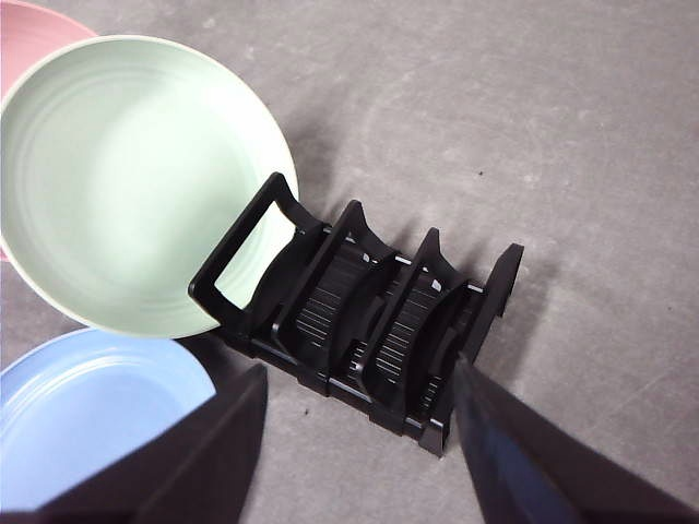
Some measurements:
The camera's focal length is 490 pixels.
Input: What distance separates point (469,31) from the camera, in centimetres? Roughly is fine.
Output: 51
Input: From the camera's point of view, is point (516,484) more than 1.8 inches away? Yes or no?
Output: yes
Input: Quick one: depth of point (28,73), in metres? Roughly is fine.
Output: 0.27
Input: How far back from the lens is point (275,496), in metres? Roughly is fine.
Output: 0.31
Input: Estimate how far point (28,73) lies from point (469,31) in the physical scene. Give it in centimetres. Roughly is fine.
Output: 40
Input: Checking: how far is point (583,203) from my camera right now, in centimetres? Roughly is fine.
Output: 39
